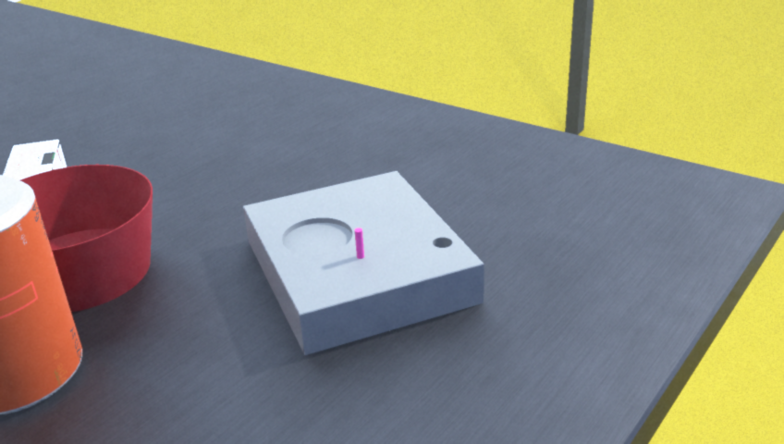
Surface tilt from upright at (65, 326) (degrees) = 0 degrees
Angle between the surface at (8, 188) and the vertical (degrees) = 90 degrees
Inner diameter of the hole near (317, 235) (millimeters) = 45 mm
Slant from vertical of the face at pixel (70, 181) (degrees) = 12 degrees
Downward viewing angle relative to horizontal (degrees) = 31 degrees
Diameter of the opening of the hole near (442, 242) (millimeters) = 12 mm
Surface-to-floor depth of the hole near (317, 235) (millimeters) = 4 mm
